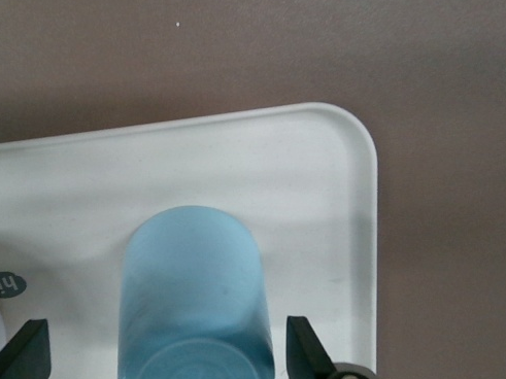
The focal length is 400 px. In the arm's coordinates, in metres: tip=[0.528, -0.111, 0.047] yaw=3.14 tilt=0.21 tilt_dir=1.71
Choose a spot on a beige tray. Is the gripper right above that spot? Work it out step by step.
Beige tray: pixel (274, 154)
Going straight down, the gripper lands at: (169, 325)
Offset right in the picture ~ 0.054 m
Offset up in the picture ~ 0.057 m
Picture right, in the arm's axes = (cos(yaw), sin(yaw)) = (cos(3.14), sin(3.14)) = (-1.000, 0.002)
Picture up, in the arm's axes = (-sin(yaw), cos(yaw)) = (-0.002, -1.000)
Move = offset right * picture right + offset up * picture up = 0.054 * (-1.000, 0.002) + 0.057 * (-0.002, -1.000) = (-0.054, -0.057) m
Target = tip + move = (0.528, -0.111) + (-0.054, -0.057) = (0.474, -0.168) m
Distance to move = sqrt((-0.054)**2 + (-0.057)**2) = 0.079 m
Lined up (within 0.02 m)? 0.079 >= 0.02, so no
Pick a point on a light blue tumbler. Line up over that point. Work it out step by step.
Light blue tumbler: pixel (192, 319)
Going straight down, the gripper lands at: (169, 325)
Offset right in the picture ~ 0.010 m
Offset up in the picture ~ 0.023 m
Picture right, in the arm's axes = (cos(yaw), sin(yaw)) = (cos(3.14), sin(3.14)) = (-1.000, 0.002)
Picture up, in the arm's axes = (-sin(yaw), cos(yaw)) = (-0.002, -1.000)
Move = offset right * picture right + offset up * picture up = 0.010 * (-1.000, 0.002) + 0.023 * (-0.002, -1.000) = (-0.010, -0.023) m
Target = tip + move = (0.528, -0.111) + (-0.010, -0.023) = (0.518, -0.134) m
Distance to move = sqrt((-0.010)**2 + (-0.023)**2) = 0.025 m
Lined up before the move (within 0.02 m)? 0.025 >= 0.02, so no
